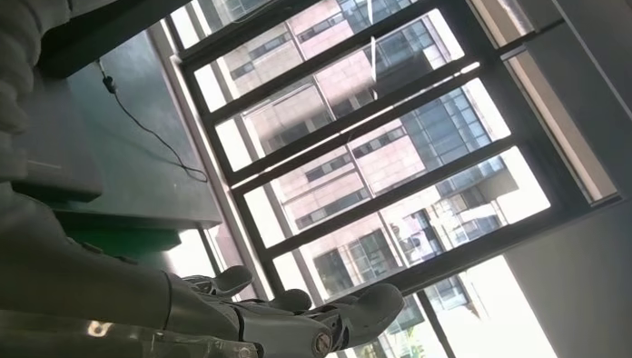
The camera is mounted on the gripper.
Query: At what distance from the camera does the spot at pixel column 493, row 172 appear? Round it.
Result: 302 cm.
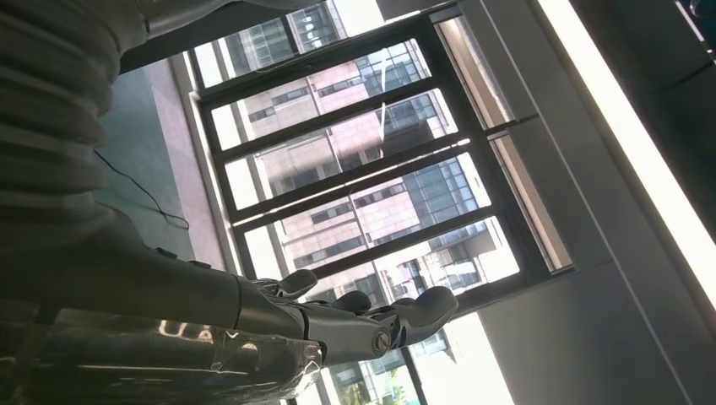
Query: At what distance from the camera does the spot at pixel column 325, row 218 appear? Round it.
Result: 323 cm.
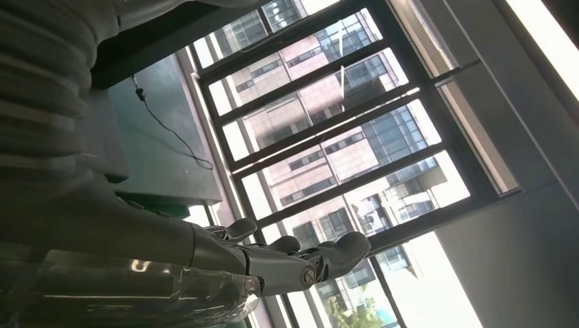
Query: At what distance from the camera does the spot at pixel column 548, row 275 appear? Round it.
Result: 255 cm.
